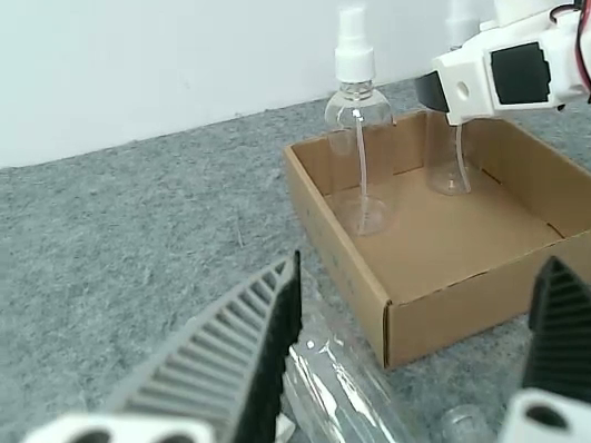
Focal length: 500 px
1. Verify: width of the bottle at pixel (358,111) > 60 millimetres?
Nope.
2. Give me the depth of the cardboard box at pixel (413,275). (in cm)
Around 31.4 centimetres.
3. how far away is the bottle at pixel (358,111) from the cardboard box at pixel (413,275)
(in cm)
Around 10.7 centimetres.
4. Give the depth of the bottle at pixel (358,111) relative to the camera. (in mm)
It's roughly 301 millimetres from the lens.
